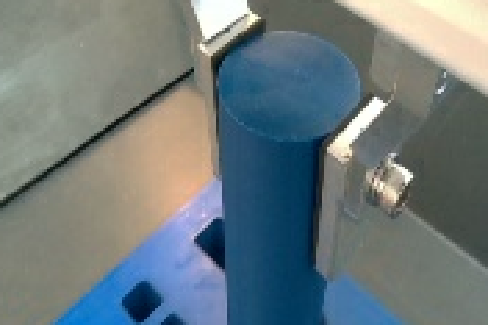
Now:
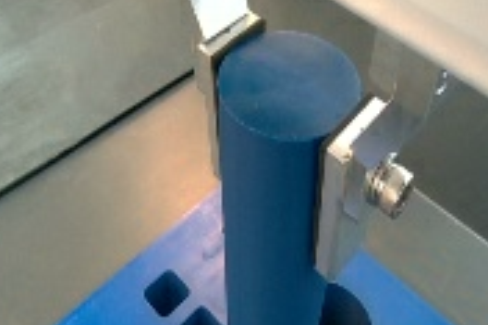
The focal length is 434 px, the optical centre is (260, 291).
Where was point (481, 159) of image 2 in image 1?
[438, 164]
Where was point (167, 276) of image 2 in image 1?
[142, 286]
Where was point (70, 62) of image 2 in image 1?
[55, 82]
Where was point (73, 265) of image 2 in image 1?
[60, 275]
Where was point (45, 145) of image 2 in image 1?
[34, 162]
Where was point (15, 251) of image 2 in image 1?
[7, 263]
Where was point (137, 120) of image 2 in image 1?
[120, 134]
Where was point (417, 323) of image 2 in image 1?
[368, 322]
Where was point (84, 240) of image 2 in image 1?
[71, 251]
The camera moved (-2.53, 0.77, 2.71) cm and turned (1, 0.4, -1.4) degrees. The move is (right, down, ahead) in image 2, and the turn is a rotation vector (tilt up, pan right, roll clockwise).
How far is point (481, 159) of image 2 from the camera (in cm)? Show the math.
Match in image 1: (438, 164)
Lens distortion: small, but non-square pixels can throw off triangulation
Depth by eye ≈ 34.7 cm
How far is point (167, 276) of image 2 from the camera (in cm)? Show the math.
Match in image 1: (142, 286)
Lens distortion: small
Corrected for the turn = (142, 286) rotated by (-1, -0.4, 1.4) degrees = (139, 291)
Disparity in x = 139 - 167 = -28 px
Pixels from centre = 139 - 260 = -121 px
Depth = (focal length · move right - pixels from centre · move ahead) / disparity = (434 · (-2.53) - (-121) · 2.71) / (-28) = (-1098.02 - (-327.91)) / (-28) = -770.11 / (-28) = 27.5 cm
